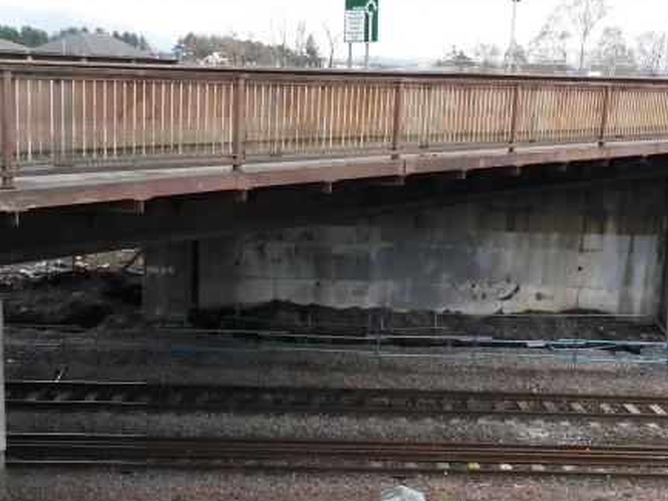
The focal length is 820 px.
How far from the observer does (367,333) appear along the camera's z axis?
1868cm

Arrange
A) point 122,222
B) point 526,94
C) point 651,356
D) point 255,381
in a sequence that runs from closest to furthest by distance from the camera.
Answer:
1. point 122,222
2. point 526,94
3. point 255,381
4. point 651,356

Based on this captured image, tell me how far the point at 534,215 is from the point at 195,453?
36.1 feet

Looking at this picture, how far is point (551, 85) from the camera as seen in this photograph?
1230 centimetres

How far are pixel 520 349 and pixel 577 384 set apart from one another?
2809 millimetres

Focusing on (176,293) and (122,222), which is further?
(176,293)

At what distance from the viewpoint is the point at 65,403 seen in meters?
13.3

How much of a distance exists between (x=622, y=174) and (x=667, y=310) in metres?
4.26

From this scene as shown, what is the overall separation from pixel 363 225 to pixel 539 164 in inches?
287

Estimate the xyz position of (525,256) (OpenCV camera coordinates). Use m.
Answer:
(4.63, 0.15, 19.73)

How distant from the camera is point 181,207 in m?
10.4

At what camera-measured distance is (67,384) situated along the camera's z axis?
1414 centimetres

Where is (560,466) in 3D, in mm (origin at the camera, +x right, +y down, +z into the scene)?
(3310, 3148, 11944)

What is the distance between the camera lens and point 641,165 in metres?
17.8

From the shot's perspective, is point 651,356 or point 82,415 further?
point 651,356

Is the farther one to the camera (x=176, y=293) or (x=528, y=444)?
(x=176, y=293)

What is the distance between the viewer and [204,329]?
18343 mm

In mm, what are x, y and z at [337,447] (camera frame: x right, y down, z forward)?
(51, 2890, 12133)

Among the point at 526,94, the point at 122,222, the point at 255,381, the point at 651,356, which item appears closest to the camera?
the point at 122,222

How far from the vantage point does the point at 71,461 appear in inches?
450

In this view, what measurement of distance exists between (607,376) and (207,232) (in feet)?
29.9

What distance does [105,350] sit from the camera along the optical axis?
52.9 ft

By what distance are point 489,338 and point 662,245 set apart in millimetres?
5295
